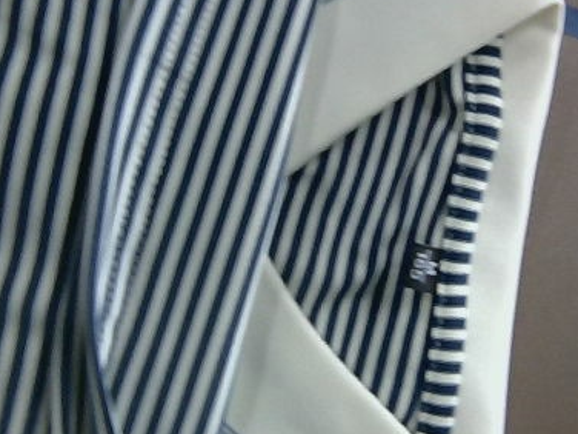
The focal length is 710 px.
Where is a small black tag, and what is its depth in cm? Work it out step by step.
Pixel: (423, 259)
Opposite edges: (419, 291), (425, 245)
Span in the image = √((425 - 419)² + (291 - 245)²) = 46 px
Physical span ≈ 1.4 cm
Depth = focal length × physical span / span in the image = 710 × 1.4 / 46 = 21.6 cm
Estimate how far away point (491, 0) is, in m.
0.215
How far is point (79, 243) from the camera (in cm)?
18.9
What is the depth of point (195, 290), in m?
0.194
